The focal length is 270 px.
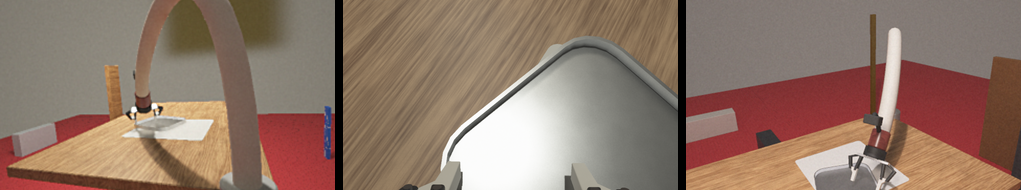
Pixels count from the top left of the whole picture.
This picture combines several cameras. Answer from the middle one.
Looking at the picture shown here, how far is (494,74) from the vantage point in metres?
0.22

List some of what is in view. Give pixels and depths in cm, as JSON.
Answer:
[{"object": "tray", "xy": [573, 124], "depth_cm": 20.2}]

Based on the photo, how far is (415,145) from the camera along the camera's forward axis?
7.64 inches

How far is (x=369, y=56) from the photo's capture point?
21.9 cm

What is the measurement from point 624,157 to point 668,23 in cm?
13.7

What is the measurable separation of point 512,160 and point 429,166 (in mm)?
58

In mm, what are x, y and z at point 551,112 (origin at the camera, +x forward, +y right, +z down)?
(205, 31, 13)

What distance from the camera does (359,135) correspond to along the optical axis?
195 millimetres

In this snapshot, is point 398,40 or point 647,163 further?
point 398,40

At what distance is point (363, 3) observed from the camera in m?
0.24

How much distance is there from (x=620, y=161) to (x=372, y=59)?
0.21 meters

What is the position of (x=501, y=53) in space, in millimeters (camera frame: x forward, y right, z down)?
(227, -7, -34)

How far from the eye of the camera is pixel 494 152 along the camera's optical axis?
191 millimetres

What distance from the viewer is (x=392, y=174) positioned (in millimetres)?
186

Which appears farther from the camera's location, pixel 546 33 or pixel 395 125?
pixel 546 33

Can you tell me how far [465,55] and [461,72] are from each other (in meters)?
0.01

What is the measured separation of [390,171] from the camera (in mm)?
186
